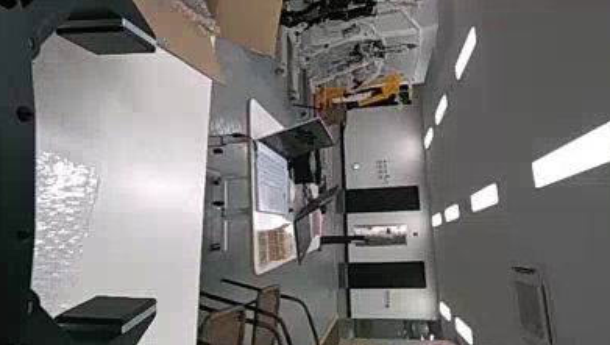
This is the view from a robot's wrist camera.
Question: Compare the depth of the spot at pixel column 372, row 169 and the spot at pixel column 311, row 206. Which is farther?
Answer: The spot at pixel column 372, row 169, by depth.

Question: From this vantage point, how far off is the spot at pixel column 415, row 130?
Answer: I'd say 9.10 m.

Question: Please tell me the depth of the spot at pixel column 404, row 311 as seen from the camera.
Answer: Its depth is about 8.82 m.

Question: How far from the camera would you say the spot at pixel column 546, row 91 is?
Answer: I'd say 3.13 m.

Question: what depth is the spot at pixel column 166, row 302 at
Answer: It's 0.47 m away.

